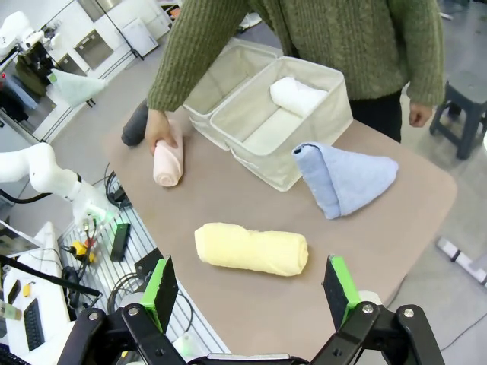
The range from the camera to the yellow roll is 517 millimetres.
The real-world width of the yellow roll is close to 77 millimetres.
